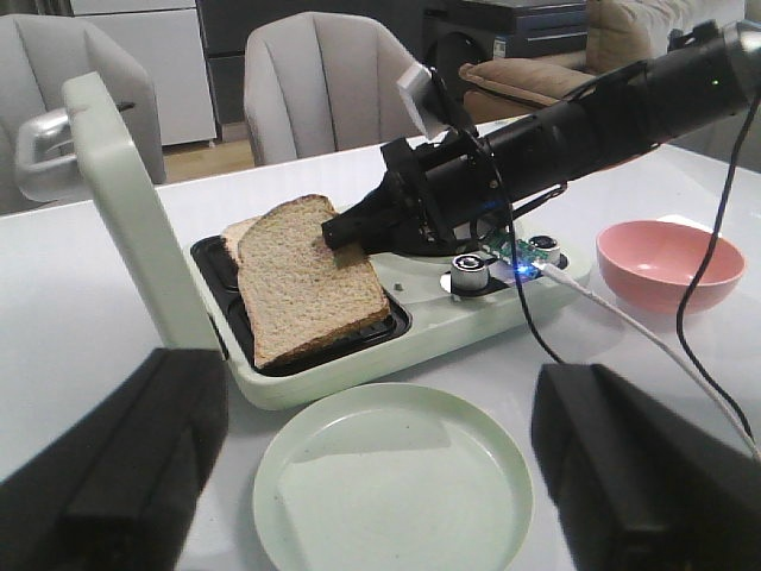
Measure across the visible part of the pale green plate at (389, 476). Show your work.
Physical size ~ 18.2 cm
Opposite edges: (256, 477), (528, 477)
Size in pixels = 528 - 256 = 272 px
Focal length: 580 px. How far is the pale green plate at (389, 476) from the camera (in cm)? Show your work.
Depth = focal length * physical size / size in pixels = 580 * 18.2 / 272 = 38.8 cm
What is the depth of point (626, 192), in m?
0.840
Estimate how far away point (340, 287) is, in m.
0.451
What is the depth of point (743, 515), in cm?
6.4
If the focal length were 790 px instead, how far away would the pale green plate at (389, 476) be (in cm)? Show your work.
Depth = focal length * physical size / size in pixels = 790 * 18.2 / 272 = 52.9 cm
